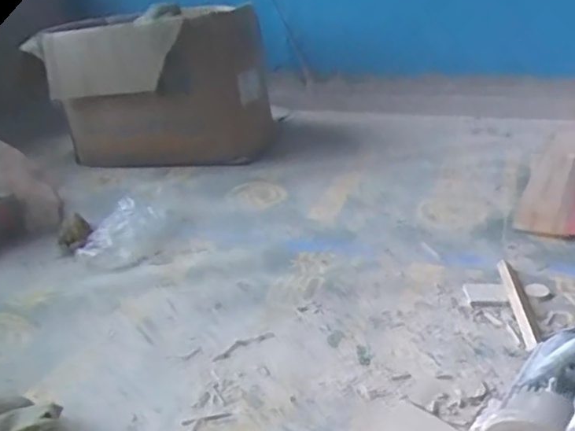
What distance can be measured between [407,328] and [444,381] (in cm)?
13.1

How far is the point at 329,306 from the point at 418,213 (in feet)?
1.418

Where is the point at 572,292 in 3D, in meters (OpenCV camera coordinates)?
(0.499, 0.134, 1.059)

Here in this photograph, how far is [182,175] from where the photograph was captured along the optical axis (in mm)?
1623

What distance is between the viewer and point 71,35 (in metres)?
1.410

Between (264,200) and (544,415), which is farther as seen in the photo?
(264,200)

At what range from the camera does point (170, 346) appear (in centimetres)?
97.9

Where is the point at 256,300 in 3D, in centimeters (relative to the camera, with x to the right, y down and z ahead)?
(-5.6, 15.3, 109.3)

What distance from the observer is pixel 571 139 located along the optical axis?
1697mm

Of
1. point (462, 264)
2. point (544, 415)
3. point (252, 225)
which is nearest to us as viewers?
point (544, 415)

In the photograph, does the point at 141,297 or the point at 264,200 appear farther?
the point at 264,200

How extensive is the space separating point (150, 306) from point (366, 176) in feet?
2.359

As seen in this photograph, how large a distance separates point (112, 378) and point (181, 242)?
0.398 meters

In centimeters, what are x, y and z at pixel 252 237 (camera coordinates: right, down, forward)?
(-7.5, 4.6, 128.6)

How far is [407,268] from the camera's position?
115.4 cm

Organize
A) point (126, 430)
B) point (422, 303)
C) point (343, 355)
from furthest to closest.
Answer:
point (422, 303) > point (343, 355) > point (126, 430)

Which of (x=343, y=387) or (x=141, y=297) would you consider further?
(x=141, y=297)

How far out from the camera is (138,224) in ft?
4.130

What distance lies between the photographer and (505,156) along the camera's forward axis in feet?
5.601

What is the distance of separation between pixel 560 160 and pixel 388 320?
0.844m

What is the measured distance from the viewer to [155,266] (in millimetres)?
1206

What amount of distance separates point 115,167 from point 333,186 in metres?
0.573

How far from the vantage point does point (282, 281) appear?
114.4 cm
